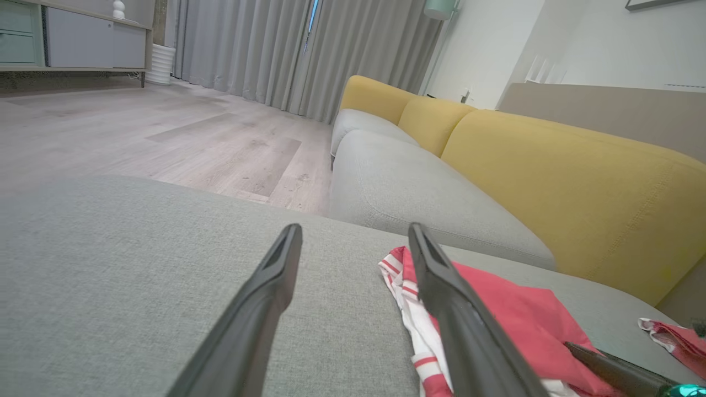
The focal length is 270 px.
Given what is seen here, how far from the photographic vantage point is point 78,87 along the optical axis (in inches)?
68.30

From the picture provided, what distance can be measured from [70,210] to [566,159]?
1.079 m

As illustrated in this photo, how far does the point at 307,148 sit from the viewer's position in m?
2.135

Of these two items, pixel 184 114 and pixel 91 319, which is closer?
pixel 91 319

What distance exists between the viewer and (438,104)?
1.900 meters

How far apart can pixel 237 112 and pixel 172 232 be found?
2.600 metres

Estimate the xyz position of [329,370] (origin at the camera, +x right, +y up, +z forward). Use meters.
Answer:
(-0.015, -0.109, 0.182)

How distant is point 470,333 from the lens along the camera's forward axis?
6.2 cm

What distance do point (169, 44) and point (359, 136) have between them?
3.072 m

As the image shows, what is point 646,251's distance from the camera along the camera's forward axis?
60.1 centimetres

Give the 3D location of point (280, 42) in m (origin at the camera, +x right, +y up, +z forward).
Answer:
(-0.836, 1.957, 3.103)

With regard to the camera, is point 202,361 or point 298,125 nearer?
point 202,361

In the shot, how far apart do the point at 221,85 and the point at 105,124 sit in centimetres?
221.0

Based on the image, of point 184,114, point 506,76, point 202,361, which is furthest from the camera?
point 184,114

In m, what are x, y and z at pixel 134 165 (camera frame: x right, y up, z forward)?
(-0.895, 0.184, 1.083)

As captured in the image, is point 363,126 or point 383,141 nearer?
point 383,141

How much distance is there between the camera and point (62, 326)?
155mm

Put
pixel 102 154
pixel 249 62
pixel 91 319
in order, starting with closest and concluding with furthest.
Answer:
pixel 91 319, pixel 102 154, pixel 249 62

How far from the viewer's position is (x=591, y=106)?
1079mm

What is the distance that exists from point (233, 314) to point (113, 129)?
1788 mm

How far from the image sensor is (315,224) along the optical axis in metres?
0.380

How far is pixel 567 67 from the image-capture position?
1.544 meters

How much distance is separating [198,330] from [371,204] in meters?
0.471
